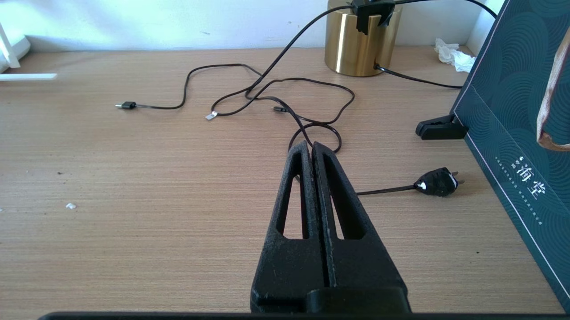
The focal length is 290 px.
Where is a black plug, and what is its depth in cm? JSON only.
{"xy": [438, 183], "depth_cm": 32.2}
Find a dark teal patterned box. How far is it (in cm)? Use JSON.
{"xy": [511, 107], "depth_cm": 30.5}
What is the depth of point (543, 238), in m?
0.268
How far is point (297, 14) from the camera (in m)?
0.532
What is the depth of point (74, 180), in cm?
35.0
